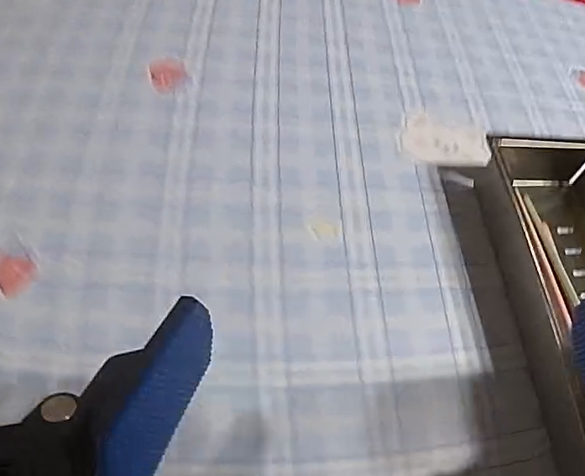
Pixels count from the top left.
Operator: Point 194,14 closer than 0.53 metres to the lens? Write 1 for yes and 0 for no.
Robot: 1
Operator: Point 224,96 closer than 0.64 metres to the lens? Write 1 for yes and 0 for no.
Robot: 1
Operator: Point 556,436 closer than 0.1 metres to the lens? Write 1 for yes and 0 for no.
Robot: 0
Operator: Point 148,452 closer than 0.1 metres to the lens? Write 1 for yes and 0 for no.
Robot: 1
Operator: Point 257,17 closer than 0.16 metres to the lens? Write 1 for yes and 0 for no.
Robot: 0
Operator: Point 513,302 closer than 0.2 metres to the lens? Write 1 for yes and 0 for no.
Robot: 0
